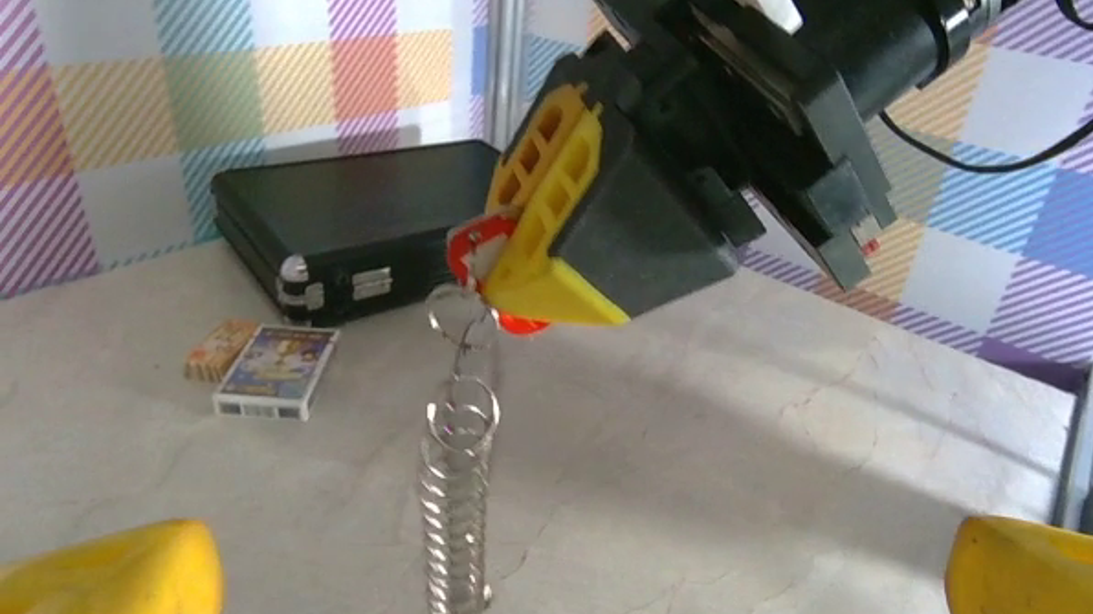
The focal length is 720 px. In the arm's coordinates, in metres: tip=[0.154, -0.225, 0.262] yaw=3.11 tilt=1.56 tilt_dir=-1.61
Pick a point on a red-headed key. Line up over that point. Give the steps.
Red-headed key: pixel (472, 242)
Spot straight below the gripper: below the image
Error right in the image ≈ -0.027 m
Error up in the image ≈ 0.110 m
Image right, in the arm's axes = (cos(yaw), sin(yaw)) = (cos(3.11), sin(3.11)) = (-1.000, 0.032)
Image up, in the arm's axes = (-sin(yaw), cos(yaw)) = (-0.032, -1.000)
Move = error right · image right + error up · image up = -0.027 · (-1.000, 0.032) + 0.110 · (-0.032, -1.000) = (0.023, -0.111) m
Target = tip + move = (0.154, -0.225) + (0.023, -0.111) = (0.177, -0.336) m
Distance to move = √(0.023² + (-0.111)²) = 0.113 m
Lined up before moving (within 0.02 m)? 0.113 ≥ 0.02, so no
